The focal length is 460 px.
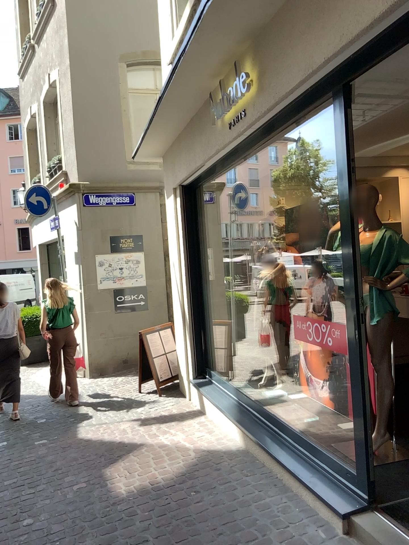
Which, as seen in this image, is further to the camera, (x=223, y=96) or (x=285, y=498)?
(x=223, y=96)

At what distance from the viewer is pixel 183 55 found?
299 centimetres

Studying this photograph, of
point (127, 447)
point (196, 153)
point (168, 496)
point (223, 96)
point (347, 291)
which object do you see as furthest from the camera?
point (196, 153)

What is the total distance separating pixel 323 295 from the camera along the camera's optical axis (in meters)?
3.47

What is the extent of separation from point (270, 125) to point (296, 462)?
2173 millimetres

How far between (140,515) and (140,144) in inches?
137

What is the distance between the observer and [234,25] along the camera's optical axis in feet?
8.71

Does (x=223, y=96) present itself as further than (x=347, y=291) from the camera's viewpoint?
Yes

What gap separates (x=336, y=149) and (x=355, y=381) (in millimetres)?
1215

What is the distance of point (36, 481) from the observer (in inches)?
137

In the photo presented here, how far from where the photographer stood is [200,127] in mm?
4152

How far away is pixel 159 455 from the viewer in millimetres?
3664

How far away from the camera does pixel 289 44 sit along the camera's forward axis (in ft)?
7.91

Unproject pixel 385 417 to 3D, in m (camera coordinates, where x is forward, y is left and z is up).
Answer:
(2.99, -1.19, -0.96)

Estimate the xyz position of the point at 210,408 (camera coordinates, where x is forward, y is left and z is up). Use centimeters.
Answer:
(458, -6, -139)

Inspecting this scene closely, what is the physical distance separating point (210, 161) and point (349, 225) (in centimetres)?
180

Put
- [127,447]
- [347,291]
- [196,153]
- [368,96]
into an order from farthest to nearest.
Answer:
1. [196,153]
2. [127,447]
3. [368,96]
4. [347,291]

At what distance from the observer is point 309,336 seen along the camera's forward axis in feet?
9.31

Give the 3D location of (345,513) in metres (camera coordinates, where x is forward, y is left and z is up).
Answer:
(2.33, -0.72, -1.24)

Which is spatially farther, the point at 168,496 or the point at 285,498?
the point at 168,496

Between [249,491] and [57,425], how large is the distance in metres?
2.72

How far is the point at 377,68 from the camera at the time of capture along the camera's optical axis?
2.20m

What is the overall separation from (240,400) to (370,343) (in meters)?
1.60
